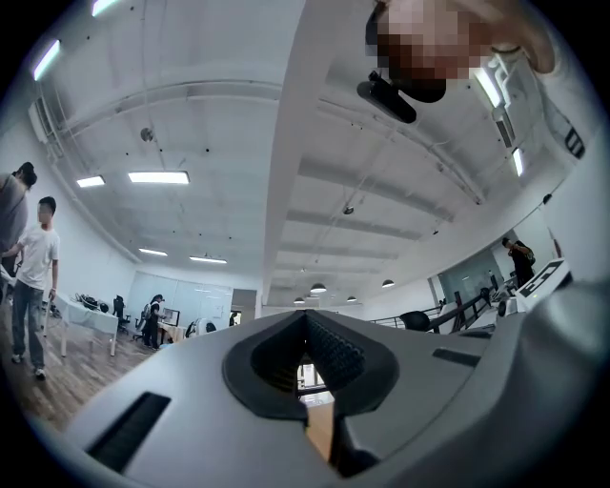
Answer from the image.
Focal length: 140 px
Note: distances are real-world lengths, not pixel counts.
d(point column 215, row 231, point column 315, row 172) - 12 ft
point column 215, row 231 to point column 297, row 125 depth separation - 12 ft
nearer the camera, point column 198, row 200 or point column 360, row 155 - point column 360, row 155
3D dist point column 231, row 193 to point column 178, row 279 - 14 ft
